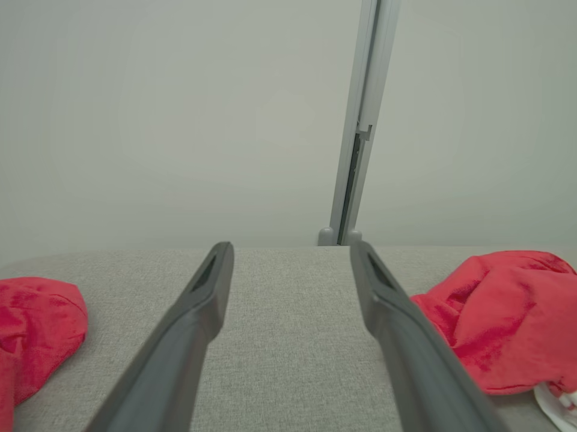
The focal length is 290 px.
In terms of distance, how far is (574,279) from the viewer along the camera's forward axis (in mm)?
259

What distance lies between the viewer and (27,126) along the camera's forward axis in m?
0.611

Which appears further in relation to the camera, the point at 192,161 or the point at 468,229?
the point at 468,229

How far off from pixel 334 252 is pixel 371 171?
36.1 centimetres

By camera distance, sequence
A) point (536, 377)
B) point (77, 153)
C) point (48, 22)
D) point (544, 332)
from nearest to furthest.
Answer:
point (536, 377) < point (544, 332) < point (48, 22) < point (77, 153)

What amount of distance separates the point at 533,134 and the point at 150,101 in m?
0.909

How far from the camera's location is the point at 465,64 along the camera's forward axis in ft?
2.078

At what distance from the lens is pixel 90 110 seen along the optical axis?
0.613m

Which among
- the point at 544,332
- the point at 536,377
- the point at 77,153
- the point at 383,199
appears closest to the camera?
the point at 536,377

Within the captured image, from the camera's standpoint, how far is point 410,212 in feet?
2.581

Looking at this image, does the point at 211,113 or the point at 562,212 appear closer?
the point at 211,113

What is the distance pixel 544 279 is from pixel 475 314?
0.288 ft

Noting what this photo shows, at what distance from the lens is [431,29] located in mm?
600

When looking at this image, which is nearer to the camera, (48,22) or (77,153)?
(48,22)

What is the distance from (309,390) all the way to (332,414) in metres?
0.025

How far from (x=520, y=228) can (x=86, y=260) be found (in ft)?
3.485

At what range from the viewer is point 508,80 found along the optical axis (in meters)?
0.653

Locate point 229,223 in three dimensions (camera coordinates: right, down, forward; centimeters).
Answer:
(-15.1, 2.0, 75.7)

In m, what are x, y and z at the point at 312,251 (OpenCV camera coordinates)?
(0.036, 0.054, 0.440)

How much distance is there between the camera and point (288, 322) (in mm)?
288

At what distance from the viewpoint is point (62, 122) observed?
61.6 centimetres

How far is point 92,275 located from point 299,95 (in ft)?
1.680

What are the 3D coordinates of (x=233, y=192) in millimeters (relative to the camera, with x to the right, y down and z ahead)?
(-133, -56, 723)
